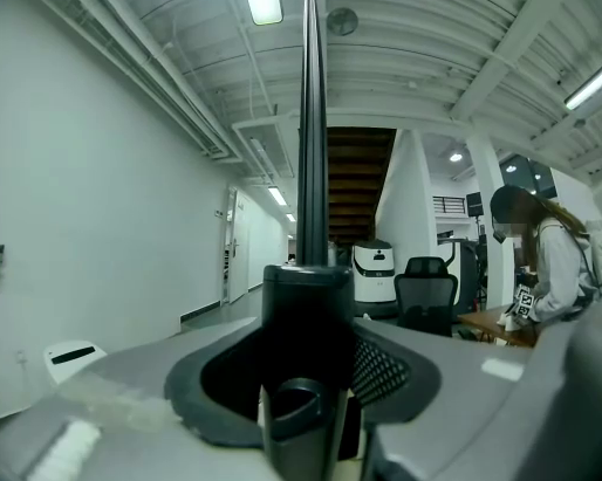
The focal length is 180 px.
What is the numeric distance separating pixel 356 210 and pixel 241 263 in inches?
92.31

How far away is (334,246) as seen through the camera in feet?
7.971

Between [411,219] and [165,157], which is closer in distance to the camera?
[165,157]

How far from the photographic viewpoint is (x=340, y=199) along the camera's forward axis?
9.012ft

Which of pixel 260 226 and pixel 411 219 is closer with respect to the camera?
pixel 411 219

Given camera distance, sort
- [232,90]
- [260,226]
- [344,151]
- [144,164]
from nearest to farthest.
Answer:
[144,164]
[232,90]
[344,151]
[260,226]

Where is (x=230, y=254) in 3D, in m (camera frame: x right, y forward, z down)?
(-1.213, 2.908, 0.253)

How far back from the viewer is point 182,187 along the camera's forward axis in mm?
1819

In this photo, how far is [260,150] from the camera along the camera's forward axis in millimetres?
2165

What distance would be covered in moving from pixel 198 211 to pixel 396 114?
8.752 feet

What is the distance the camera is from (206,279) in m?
2.356

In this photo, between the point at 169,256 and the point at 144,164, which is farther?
the point at 169,256

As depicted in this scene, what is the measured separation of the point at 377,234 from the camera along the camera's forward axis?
9.639 ft

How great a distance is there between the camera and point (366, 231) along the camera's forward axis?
314.1cm

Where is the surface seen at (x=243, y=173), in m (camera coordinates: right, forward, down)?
(-1.124, 3.167, -1.288)

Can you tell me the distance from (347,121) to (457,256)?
2015mm

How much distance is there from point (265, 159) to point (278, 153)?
0.730 feet

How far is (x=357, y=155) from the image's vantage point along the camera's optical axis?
2158 millimetres

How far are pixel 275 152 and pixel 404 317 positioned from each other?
8.359ft

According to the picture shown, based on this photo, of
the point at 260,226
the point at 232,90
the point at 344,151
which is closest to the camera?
the point at 232,90

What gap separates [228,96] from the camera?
1.526m

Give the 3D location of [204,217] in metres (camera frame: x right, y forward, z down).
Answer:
(-1.362, 2.281, -0.316)

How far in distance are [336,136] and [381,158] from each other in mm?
723
